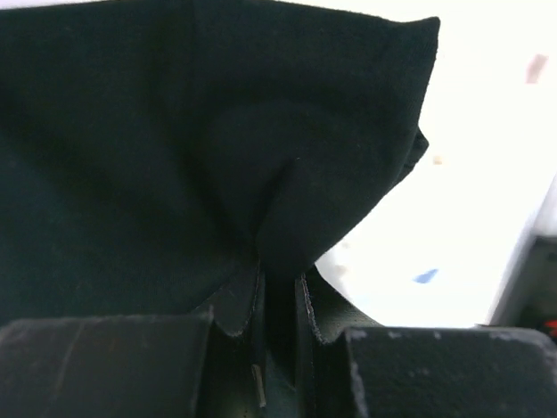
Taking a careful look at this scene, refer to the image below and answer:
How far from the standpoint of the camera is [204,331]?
0.112 ft

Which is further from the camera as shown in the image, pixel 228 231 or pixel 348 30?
pixel 228 231

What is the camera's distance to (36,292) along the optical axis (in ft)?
0.516

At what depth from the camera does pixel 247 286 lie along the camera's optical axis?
100 millimetres

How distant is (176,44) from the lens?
12.6cm

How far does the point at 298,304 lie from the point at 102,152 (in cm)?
9.9

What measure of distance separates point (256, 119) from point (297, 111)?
0.050ft

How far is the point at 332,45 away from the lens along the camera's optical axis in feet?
0.381

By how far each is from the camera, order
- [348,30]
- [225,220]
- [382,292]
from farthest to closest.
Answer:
1. [382,292]
2. [225,220]
3. [348,30]

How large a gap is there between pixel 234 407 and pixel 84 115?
120 mm

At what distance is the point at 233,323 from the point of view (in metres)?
0.073

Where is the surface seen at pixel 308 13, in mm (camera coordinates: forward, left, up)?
(116, -10, 64)

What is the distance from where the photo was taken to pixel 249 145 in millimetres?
131

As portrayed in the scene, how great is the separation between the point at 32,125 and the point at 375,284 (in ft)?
0.597

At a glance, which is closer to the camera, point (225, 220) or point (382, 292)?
point (225, 220)

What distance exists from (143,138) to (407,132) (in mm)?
97

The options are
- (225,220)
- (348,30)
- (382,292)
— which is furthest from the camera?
(382,292)

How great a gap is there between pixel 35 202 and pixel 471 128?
206 mm

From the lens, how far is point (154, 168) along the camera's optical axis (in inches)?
5.46

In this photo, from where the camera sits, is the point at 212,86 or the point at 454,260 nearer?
the point at 212,86

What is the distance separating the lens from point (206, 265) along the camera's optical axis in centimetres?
14.9

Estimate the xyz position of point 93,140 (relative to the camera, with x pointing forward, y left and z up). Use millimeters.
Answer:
(134, 70, 26)

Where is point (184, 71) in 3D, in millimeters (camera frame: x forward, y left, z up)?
(128, 34, 50)
